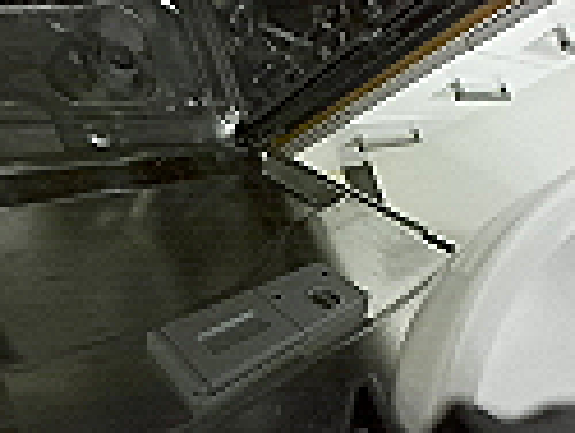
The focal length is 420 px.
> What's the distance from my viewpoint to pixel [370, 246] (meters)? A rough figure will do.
Roughly 0.57 m from the viewpoint.
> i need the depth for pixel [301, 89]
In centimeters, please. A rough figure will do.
Around 76 cm.
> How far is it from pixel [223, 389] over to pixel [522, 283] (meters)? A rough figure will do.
Looks like 0.22 m.
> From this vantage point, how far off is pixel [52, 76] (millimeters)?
About 736 mm from the camera.
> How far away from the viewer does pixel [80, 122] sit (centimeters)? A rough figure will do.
Depth: 74 cm.
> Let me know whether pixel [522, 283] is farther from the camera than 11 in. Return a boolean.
False
